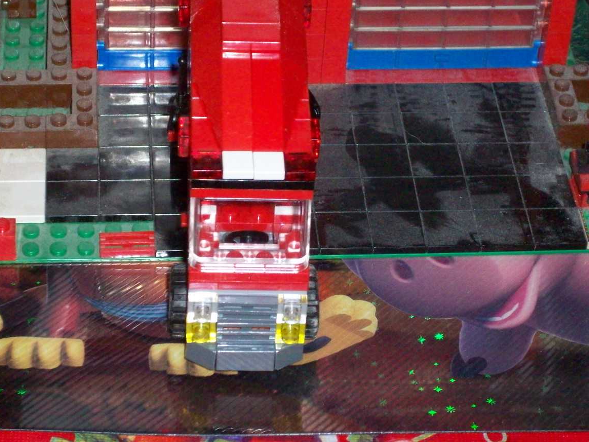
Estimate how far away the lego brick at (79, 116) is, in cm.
65.9
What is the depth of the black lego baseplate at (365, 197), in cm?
64.9
